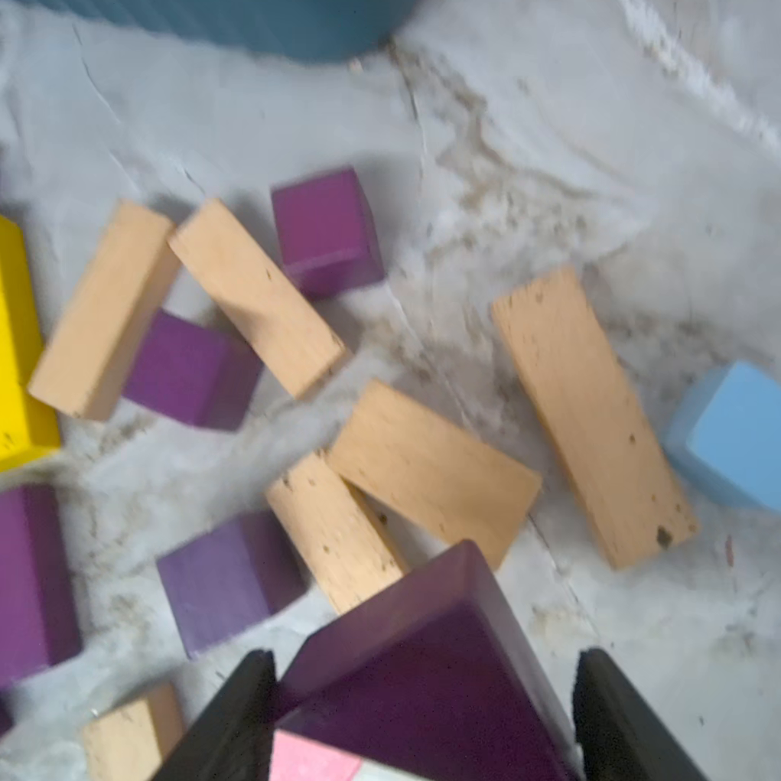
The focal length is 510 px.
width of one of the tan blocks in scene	1.2 inches
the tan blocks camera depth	6.0 inches
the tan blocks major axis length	2.3 inches
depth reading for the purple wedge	3.2 inches
